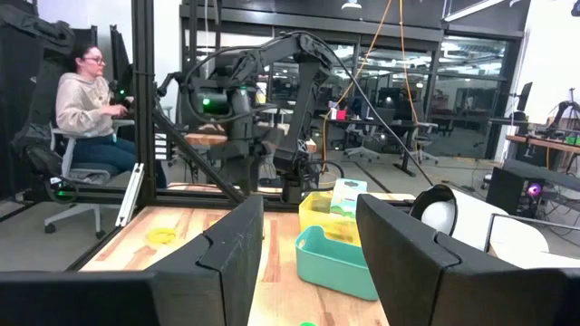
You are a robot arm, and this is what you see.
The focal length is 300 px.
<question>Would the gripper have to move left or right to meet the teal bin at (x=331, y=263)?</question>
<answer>right</answer>
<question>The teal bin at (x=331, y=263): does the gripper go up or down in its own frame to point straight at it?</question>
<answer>down</answer>
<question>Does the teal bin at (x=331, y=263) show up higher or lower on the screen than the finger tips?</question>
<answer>lower</answer>
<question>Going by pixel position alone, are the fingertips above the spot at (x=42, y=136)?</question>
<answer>no</answer>
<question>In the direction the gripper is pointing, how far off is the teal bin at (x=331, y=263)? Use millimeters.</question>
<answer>265</answer>
